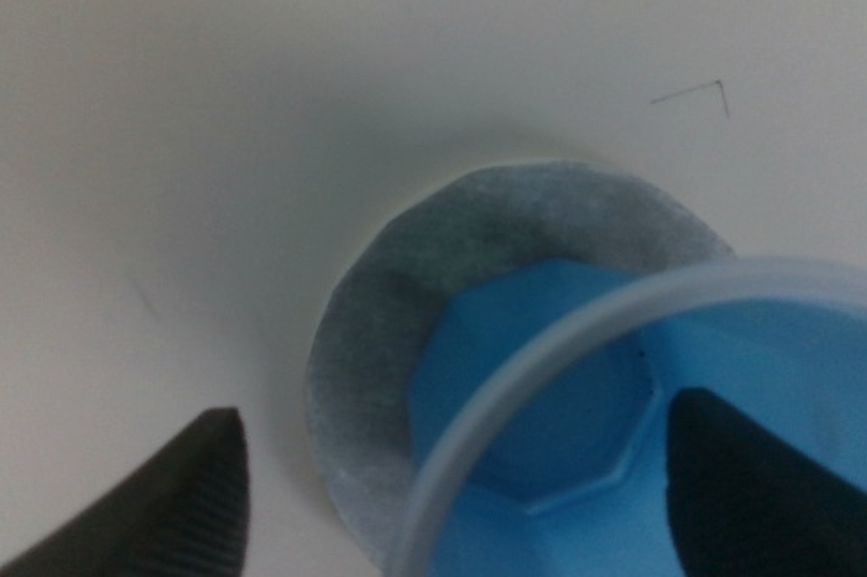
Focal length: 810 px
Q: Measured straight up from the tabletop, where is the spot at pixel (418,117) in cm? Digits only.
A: 0.0
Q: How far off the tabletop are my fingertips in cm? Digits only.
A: 3.4
